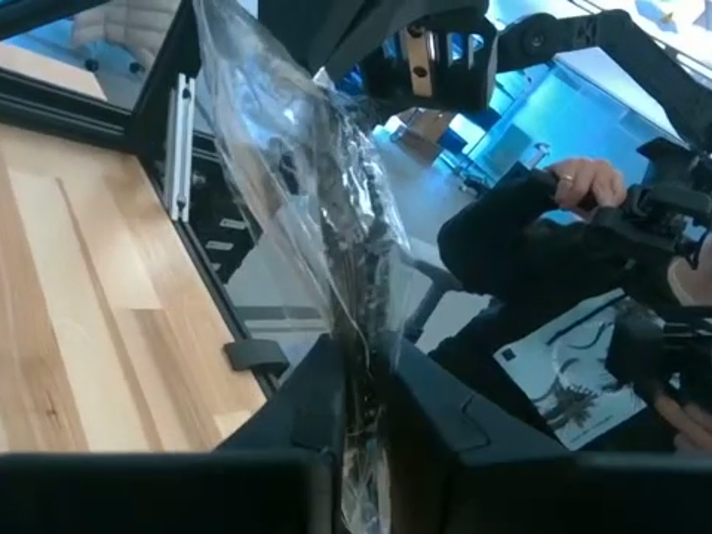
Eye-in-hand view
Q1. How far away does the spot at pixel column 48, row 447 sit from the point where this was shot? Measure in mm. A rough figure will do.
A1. Approximately 244 millimetres.

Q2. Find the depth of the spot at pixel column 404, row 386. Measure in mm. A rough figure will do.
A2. Approximately 78 millimetres.

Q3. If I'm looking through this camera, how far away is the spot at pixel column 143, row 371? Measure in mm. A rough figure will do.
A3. Approximately 318 millimetres.

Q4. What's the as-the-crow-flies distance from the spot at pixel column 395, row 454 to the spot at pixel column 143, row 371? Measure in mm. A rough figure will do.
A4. Approximately 285 millimetres.

